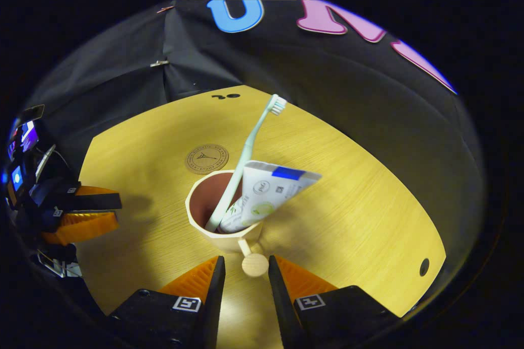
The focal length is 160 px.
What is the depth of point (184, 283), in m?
0.089
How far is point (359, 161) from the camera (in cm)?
29.0
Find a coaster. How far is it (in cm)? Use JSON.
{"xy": [206, 159], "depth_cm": 31.5}
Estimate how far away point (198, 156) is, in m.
0.323
